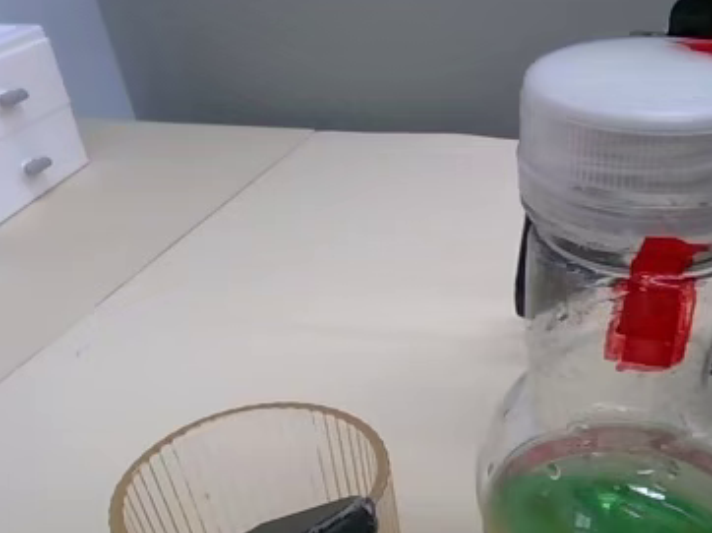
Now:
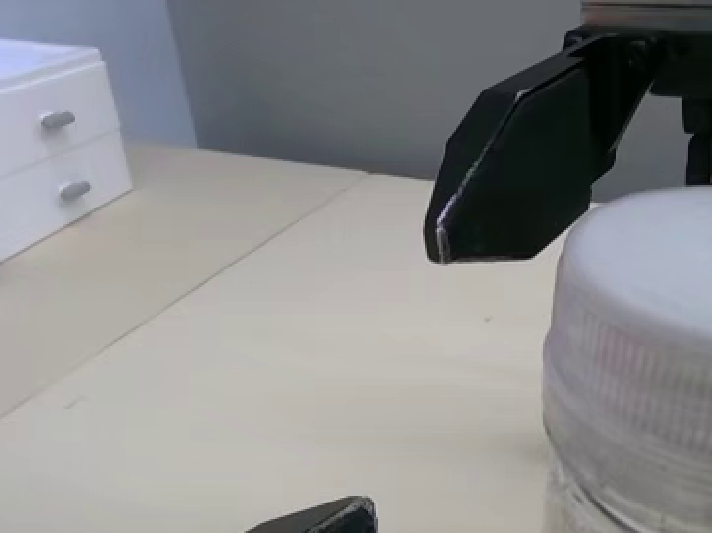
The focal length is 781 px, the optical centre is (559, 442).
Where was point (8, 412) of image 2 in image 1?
[20, 366]
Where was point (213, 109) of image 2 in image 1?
[152, 81]
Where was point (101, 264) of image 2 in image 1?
[75, 233]
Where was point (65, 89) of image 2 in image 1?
[15, 67]
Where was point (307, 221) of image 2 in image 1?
[265, 179]
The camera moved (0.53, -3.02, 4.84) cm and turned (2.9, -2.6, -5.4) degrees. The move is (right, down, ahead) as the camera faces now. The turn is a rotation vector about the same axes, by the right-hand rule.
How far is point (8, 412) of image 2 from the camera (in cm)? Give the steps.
Same point in image 1: (20, 366)
Lens distortion: small
With the camera's turn undone = (20, 366) rotated by (-2.9, 2.6, 5.4) degrees = (81, 360)
Shift in x = 81 − 8 = 73 px
Pixels from centre = 81 − 559 = -478 px
Depth = (focal length × move right − pixels from centre × move ahead) / shift = (781 × 0.53 − (-478) × 4.84) / 73 = (413.93 − (-2313.52)) / 73 = 2727.45 / 73 = 37.4 cm
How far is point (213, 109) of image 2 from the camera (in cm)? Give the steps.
Same point in image 1: (152, 81)
Lens distortion: small
With the camera's turn undone = (152, 81) rotated by (-2.9, 2.6, 5.4) degrees = (237, 102)
Shift in x = 237 − 213 = 24 px
Pixels from centre = 237 − 559 = -322 px
Depth = (focal length × move right − pixels from centre × move ahead) / shift = (781 × 0.53 − (-322) × 4.84) / 24 = (413.93 − (-1558.48)) / 24 = 1972.41 / 24 = 82.2 cm
